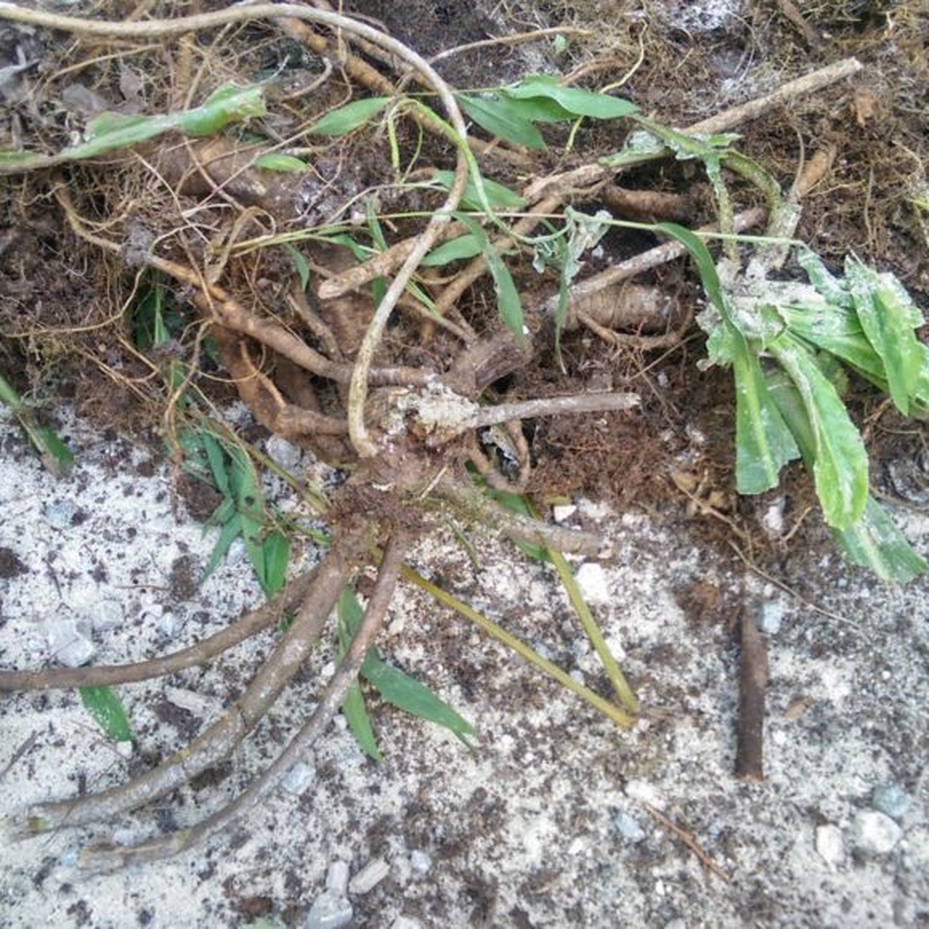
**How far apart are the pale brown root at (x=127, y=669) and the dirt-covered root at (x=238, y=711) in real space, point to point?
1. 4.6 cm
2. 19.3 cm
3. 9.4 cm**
1.

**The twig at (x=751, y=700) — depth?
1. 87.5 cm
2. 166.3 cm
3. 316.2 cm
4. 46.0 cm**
4.

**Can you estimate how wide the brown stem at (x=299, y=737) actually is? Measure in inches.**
0.3 in.

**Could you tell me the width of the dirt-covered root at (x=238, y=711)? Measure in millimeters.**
10 mm.

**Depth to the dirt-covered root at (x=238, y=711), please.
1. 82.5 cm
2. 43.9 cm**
2.

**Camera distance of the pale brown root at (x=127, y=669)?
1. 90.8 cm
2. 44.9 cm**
2.

